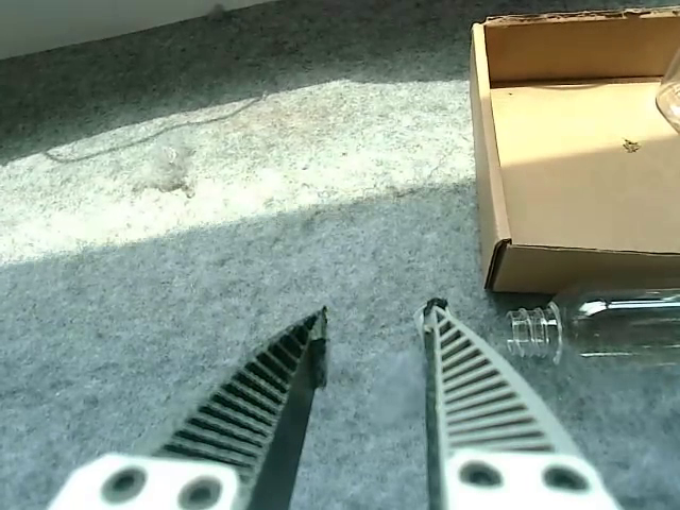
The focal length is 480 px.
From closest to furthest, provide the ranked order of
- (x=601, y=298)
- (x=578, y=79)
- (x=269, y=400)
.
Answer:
(x=269, y=400) < (x=601, y=298) < (x=578, y=79)

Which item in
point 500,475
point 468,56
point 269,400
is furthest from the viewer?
point 468,56

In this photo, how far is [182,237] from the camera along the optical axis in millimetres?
267

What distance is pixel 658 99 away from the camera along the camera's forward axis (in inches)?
10.69

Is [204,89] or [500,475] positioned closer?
[500,475]

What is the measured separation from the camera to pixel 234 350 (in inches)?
8.91

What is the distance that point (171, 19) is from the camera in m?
0.383

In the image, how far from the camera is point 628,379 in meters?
0.197

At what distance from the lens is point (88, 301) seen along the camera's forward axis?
25.2 centimetres

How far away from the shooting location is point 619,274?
19.3 cm

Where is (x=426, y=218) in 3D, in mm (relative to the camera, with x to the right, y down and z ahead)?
(46, -19, 252)

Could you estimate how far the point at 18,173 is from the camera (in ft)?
1.028

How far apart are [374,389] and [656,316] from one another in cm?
11.3

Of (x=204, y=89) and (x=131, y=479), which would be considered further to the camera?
(x=204, y=89)

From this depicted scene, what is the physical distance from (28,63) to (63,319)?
0.823 ft

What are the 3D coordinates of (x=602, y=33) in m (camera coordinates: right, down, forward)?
(0.146, -0.122, 0.265)

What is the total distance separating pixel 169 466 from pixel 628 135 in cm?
28.0

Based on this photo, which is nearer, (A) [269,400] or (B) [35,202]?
(A) [269,400]

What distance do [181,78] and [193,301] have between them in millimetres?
185

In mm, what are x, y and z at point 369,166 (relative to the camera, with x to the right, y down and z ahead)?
(17, -51, 277)

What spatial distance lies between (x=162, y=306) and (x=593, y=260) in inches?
7.85

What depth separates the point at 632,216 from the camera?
0.236 metres

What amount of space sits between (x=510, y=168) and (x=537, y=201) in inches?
0.99
